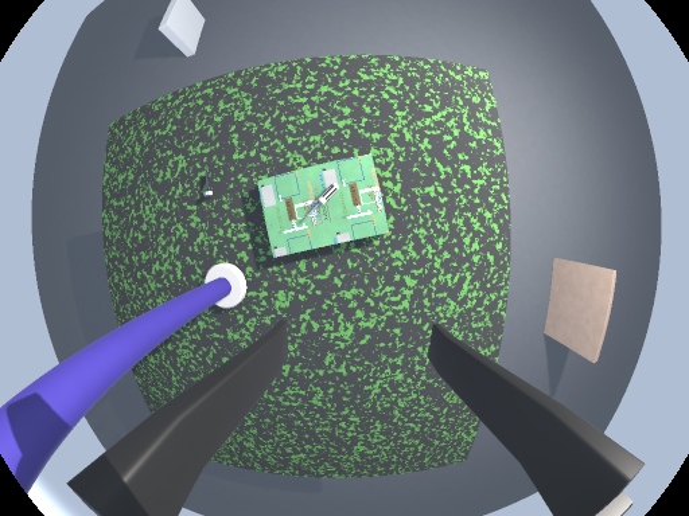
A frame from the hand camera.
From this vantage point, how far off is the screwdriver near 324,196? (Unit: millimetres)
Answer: 396 millimetres.
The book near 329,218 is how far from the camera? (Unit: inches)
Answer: Roughly 16.3 inches from the viewpoint.
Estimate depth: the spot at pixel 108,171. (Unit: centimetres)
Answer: It's 42.8 centimetres away.
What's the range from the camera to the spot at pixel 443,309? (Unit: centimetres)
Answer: It's about 46.1 centimetres away.
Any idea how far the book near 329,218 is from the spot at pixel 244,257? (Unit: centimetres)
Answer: Roughly 18.5 centimetres in a straight line.
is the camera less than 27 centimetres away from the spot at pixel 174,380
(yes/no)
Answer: no
